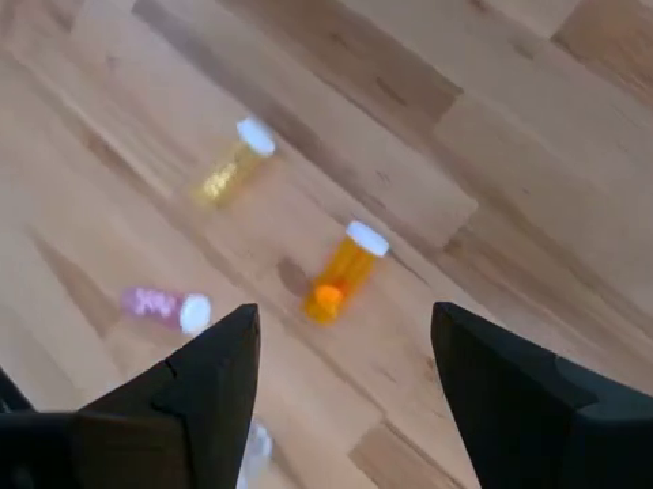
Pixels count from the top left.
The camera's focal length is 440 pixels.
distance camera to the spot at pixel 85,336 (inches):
13.5
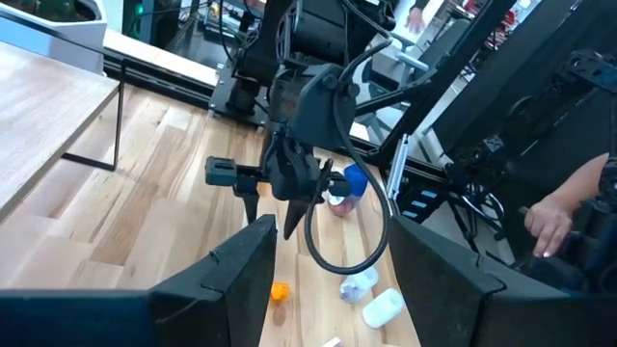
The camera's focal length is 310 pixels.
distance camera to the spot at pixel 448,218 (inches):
99.5
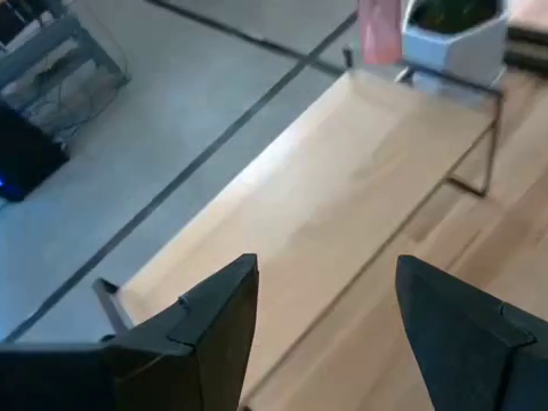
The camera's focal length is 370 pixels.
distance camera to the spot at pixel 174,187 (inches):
81.1
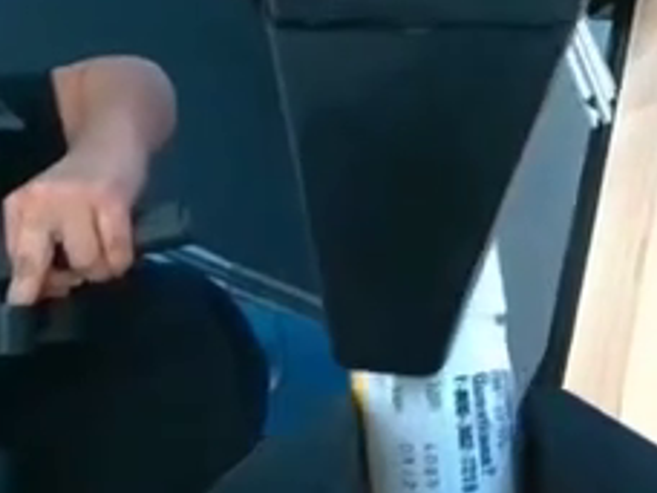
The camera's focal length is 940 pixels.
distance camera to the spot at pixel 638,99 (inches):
23.9
